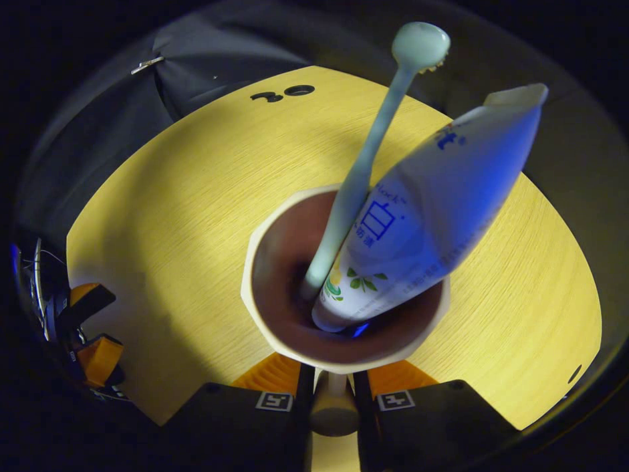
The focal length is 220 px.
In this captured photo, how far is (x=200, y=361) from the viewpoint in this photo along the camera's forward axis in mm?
159

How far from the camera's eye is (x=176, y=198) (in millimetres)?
252

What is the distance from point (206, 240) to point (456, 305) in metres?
0.257

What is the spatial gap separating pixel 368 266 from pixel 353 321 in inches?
1.62

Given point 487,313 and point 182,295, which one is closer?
point 487,313

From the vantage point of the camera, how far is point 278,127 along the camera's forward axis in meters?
0.273

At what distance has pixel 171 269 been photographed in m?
0.207

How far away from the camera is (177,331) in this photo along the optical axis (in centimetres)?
17.5

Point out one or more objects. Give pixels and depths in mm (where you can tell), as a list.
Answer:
- cup (276, 228): 82 mm
- tube (430, 208): 47 mm
- toothbrush (369, 155)

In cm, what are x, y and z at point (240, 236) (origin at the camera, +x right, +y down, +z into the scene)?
(-7.5, 0.0, 20.8)

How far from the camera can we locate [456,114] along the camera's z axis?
0.730 feet

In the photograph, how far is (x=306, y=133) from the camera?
0.257m

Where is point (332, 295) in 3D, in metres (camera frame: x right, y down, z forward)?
(0.008, 0.030, 0.090)

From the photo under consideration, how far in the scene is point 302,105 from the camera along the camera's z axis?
29.2 centimetres

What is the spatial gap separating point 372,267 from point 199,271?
0.636ft

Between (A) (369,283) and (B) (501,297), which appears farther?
(B) (501,297)

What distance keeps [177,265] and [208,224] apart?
6.6 cm

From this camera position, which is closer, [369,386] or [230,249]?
[369,386]
